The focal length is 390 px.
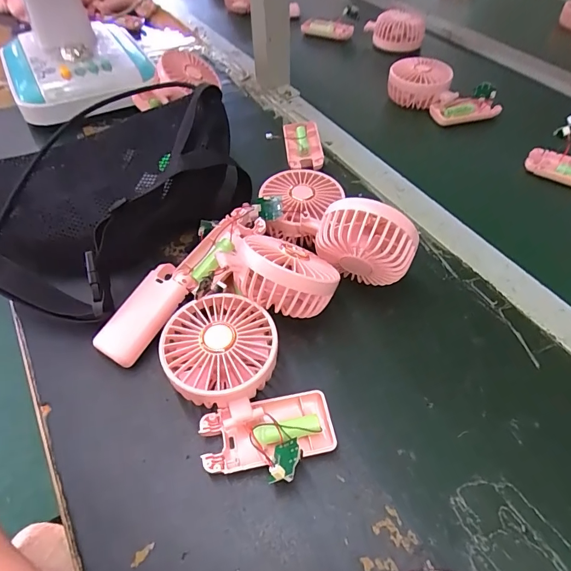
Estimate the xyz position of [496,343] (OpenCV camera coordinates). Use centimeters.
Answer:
(18.2, 5.0, 34.0)

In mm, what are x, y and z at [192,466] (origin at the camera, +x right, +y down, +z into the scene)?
(-68, 132, 287)

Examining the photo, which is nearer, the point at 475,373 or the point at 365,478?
the point at 365,478

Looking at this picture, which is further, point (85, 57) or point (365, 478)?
point (85, 57)

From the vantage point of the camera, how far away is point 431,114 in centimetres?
53.7

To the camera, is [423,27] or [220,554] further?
[423,27]

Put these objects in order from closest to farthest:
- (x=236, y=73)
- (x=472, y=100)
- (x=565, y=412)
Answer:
(x=565, y=412), (x=472, y=100), (x=236, y=73)

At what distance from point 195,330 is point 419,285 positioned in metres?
0.212

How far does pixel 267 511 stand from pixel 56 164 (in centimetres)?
36.9

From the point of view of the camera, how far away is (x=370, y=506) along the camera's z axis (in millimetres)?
270

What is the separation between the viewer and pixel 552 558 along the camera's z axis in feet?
0.821

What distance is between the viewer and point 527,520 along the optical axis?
0.262 metres

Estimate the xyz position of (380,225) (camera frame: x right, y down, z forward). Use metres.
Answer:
(0.076, -0.048, 0.315)

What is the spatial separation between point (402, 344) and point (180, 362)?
0.186 meters

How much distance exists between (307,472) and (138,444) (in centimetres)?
12.8

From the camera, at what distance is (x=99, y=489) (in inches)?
11.03

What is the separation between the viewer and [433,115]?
53.3 cm

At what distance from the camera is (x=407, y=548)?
25.4 cm

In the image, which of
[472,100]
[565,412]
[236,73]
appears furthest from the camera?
[236,73]

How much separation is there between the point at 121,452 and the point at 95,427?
29 mm

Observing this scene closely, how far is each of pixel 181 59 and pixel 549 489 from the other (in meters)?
0.580

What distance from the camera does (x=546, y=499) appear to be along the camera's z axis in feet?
0.884

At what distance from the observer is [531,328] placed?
0.347 meters
